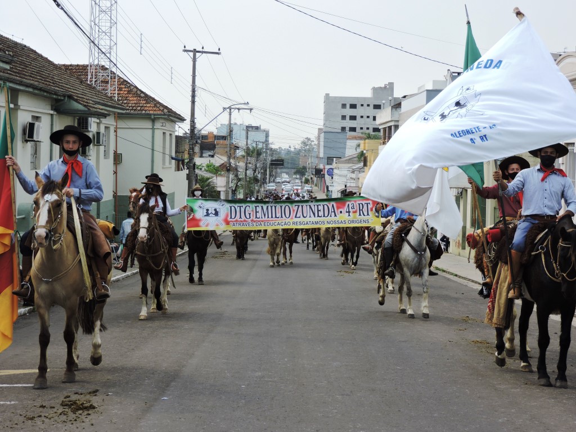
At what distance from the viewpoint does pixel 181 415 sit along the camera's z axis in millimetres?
6598

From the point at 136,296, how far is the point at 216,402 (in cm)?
971

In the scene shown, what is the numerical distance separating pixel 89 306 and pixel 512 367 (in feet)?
18.1

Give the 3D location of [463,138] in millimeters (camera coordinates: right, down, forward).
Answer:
(1916, -849, 7570)

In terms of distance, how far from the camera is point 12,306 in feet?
26.6

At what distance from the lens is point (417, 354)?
9.74m

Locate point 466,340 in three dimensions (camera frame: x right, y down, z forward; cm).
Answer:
(283, 197, 1100)

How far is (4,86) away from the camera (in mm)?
7809

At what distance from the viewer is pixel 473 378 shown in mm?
8289

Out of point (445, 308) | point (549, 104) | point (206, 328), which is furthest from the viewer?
point (445, 308)

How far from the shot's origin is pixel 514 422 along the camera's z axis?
6.41m

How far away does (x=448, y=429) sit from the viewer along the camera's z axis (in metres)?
6.17

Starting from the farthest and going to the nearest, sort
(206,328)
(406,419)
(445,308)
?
(445,308)
(206,328)
(406,419)

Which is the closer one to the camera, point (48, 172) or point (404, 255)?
point (48, 172)

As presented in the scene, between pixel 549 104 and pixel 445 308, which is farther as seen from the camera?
pixel 445 308

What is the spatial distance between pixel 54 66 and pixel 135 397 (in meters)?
25.6

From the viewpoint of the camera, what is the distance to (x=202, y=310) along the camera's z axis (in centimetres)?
1407

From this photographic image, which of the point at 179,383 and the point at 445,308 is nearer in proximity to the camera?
the point at 179,383

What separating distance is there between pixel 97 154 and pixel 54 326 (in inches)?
736

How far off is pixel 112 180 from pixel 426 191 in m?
28.1

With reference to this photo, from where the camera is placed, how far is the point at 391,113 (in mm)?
57719

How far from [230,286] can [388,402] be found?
38.9ft

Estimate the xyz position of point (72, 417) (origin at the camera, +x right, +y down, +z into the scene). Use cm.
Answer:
(-201, 187, 646)
